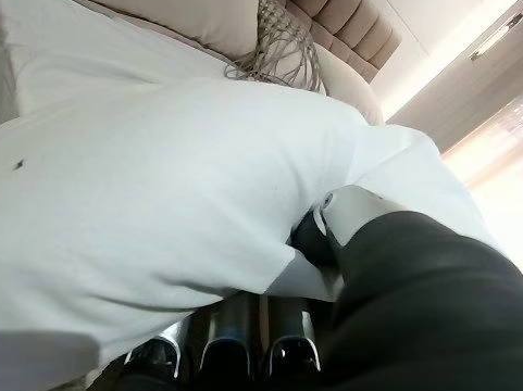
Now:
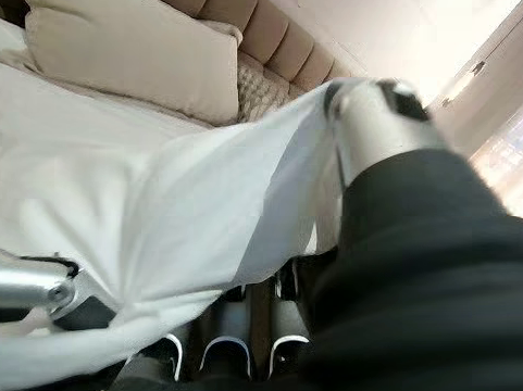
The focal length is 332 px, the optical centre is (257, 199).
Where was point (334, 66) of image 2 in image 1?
[361, 5]
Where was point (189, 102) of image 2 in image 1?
[206, 31]
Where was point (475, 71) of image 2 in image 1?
[511, 24]
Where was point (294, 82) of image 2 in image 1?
[317, 18]
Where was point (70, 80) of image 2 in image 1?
out of view
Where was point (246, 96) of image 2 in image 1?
[265, 29]
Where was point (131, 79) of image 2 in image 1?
[148, 0]
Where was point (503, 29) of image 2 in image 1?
out of view
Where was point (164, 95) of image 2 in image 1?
[181, 21]
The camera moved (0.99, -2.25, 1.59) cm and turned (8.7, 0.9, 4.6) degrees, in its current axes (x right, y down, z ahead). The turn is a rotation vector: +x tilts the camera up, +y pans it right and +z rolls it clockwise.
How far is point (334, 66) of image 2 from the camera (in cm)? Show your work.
Same point in image 1: (361, 5)
Lens distortion: small
Corrected for the turn = (361, 5) rotated by (-8.7, -0.9, -4.6) degrees = (335, 61)
Parallax in y = 61 - 66 = -5 px, too small to triangulate
Depth ≈ 153.9 cm
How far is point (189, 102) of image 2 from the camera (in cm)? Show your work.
Same point in image 1: (206, 31)
Lens distortion: small
Corrected for the turn = (206, 31) rotated by (-8.7, -0.9, -4.6) degrees = (193, 94)
Parallax in y = 94 - 102 = -8 px, too small to triangulate
Depth ≈ 88.3 cm
